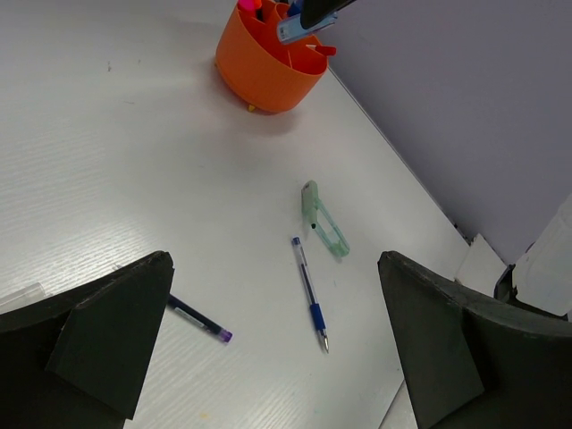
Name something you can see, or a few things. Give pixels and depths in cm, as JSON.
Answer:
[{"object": "blue pen", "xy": [310, 293], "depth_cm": 40.1}, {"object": "purple pen", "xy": [198, 318], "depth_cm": 31.3}]

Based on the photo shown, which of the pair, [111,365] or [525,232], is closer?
[111,365]

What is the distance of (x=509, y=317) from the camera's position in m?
0.075

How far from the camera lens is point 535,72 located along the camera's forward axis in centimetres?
58.0

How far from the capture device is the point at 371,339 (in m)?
0.423

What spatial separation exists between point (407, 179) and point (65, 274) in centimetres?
58.6

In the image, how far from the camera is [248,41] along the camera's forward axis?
0.434 meters

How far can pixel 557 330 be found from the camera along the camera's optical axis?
0.206 ft

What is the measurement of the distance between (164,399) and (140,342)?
188 mm

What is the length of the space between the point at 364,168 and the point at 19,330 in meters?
0.582

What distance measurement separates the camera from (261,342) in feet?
1.120

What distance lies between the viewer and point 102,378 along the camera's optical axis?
0.096m

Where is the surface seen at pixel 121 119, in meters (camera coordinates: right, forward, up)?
(-0.182, 0.377, 0.109)

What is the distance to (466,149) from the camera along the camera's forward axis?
0.687 m

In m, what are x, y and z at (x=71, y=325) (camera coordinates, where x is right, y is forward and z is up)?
(-0.052, 0.082, -0.025)

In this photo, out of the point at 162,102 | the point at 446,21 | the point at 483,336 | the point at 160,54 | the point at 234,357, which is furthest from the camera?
the point at 446,21

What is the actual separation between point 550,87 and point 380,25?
1.074 feet

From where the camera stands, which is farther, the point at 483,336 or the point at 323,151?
the point at 323,151
